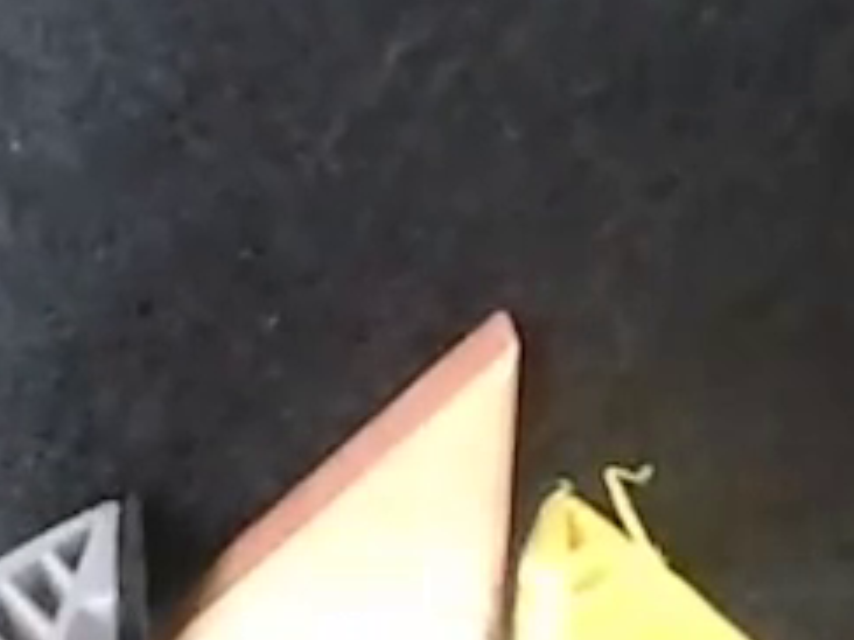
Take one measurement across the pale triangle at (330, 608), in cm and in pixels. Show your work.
True span ~ 2.1 cm
Opposite edges: (202, 598), (506, 622)
Span in pixels = sqrt((506 - 202)**2 + (622 - 598)**2) = 305 px
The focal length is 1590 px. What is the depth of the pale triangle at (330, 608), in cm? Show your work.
Distance = focal length * true span / span in pixels = 1590 * 2.1 / 305 = 10.9 cm
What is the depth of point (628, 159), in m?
0.10
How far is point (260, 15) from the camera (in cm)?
9.7
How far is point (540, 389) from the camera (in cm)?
10.8
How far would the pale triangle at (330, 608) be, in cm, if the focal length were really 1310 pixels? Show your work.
Distance = focal length * true span / span in pixels = 1310 * 2.1 / 305 = 9.0 cm
